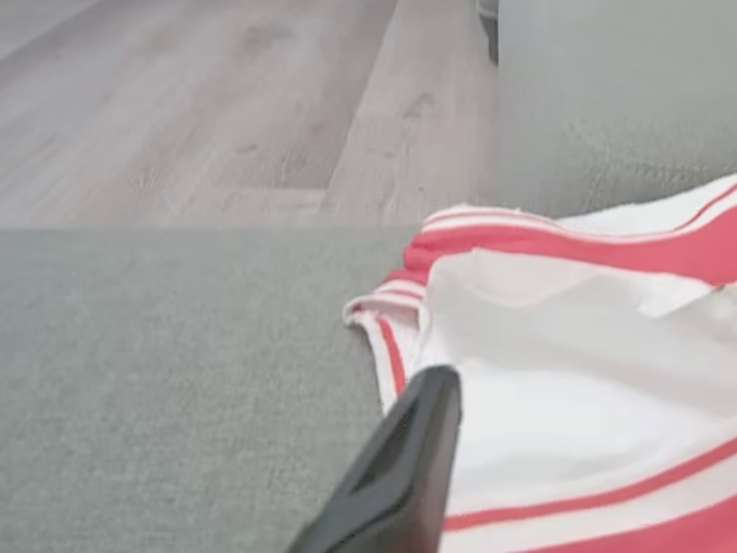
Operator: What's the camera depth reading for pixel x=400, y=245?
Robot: approximately 31.4 centimetres
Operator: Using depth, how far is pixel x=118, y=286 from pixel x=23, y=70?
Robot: approximately 153.8 centimetres
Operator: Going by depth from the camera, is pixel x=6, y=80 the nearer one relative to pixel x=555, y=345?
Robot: no
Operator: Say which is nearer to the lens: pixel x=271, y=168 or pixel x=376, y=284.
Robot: pixel x=376, y=284
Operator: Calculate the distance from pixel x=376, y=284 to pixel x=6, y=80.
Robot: approximately 153.2 centimetres
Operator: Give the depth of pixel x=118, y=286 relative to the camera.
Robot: approximately 30.0 centimetres
